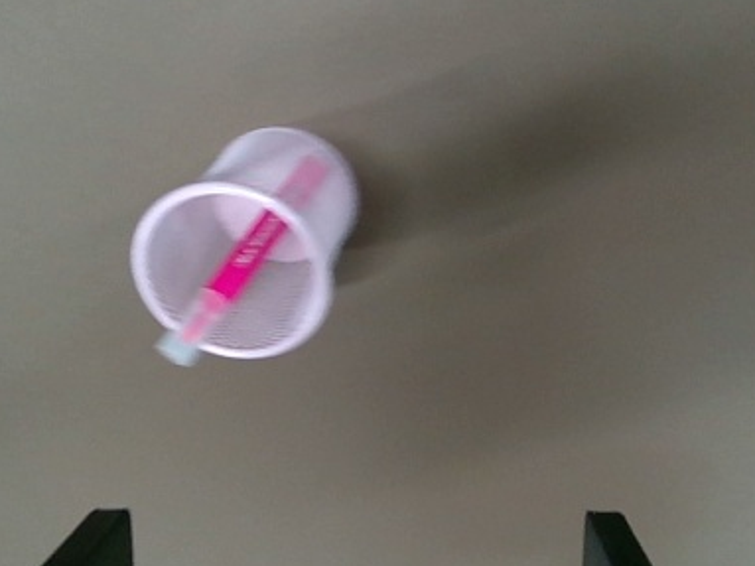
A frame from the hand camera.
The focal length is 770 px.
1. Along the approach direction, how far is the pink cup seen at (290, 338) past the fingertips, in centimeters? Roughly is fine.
About 20 cm.
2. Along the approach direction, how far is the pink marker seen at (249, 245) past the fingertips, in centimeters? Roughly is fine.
About 22 cm.
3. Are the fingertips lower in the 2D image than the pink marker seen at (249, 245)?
Yes.
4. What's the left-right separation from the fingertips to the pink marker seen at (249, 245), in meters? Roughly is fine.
Left by 0.07 m.
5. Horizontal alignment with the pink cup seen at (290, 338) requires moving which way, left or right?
Left.
